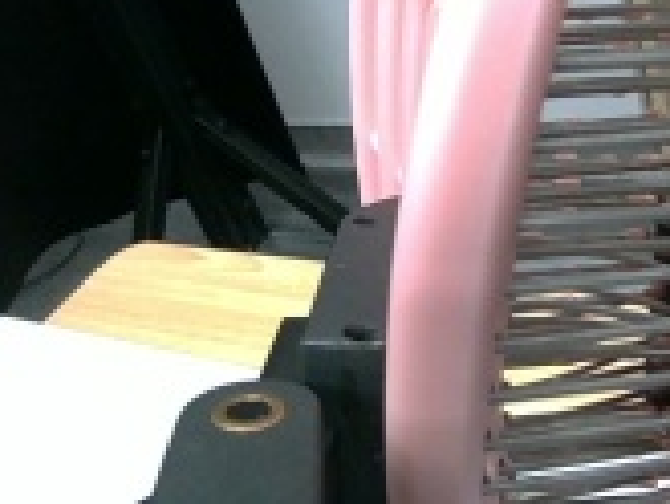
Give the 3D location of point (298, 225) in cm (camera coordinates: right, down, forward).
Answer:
(-6.3, -5.2, 172.8)

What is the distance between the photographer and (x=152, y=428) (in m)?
0.43

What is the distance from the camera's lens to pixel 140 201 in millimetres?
1579

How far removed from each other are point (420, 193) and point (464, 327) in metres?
0.01

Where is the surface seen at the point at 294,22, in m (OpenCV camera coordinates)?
(-0.068, -0.415, 1.605)

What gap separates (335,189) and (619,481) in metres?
1.67

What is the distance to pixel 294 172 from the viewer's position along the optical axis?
1558mm

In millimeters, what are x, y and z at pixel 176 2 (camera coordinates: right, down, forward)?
(-249, -404, 1458)

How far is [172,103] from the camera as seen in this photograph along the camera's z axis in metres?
1.51

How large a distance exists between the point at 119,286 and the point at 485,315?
1.770 ft

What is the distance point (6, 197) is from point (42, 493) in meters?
1.17

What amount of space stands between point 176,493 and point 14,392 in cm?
46.5

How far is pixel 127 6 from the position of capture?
4.654ft

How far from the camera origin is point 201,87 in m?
1.55

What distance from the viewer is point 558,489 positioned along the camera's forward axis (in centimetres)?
8.3

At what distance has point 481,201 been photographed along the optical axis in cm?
6.0

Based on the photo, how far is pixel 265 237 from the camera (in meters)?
1.71
